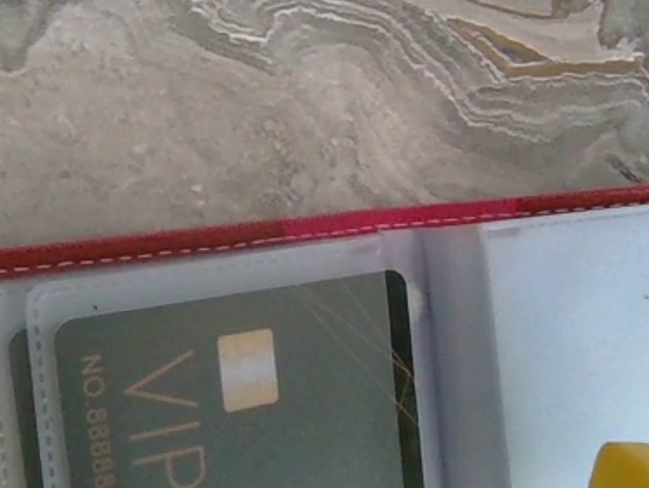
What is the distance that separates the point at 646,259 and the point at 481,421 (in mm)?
39

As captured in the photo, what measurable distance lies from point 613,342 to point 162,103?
82 millimetres

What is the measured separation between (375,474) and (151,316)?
0.043m

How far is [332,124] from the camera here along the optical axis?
4.55 inches

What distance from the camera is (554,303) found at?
0.365ft

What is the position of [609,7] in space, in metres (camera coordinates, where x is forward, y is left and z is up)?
(0.139, -0.056, 0.047)

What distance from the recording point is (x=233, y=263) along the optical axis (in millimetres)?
97

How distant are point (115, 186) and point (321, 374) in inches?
1.65

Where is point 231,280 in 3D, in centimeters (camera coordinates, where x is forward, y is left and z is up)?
(9.6, 1.3, -0.5)

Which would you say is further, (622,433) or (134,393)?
(622,433)

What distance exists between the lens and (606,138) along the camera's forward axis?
0.140 meters

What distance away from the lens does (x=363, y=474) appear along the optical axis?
0.346 ft

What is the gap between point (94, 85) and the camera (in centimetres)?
9.9

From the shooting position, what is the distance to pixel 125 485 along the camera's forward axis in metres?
0.092

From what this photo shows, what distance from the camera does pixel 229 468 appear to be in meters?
0.097

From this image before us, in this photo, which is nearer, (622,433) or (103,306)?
(103,306)

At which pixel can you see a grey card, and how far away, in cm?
[250, 485], 9.8 cm
